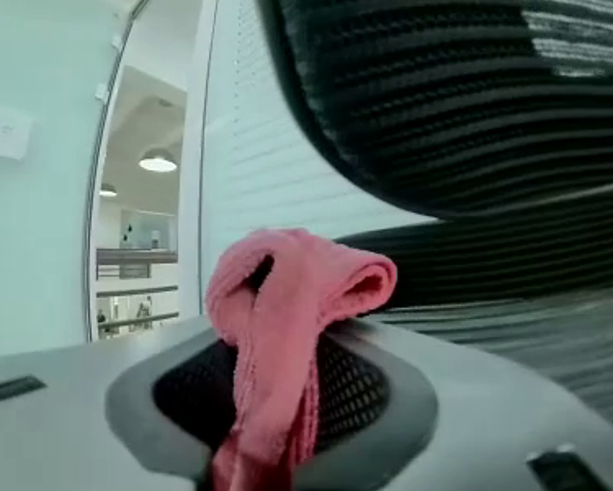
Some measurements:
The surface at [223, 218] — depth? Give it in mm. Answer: 294
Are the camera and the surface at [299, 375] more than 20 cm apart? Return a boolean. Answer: False
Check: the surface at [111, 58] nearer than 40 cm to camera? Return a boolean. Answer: False
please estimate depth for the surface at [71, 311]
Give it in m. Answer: 0.775
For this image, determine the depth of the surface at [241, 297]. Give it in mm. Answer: 84
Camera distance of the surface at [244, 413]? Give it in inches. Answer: 3.2
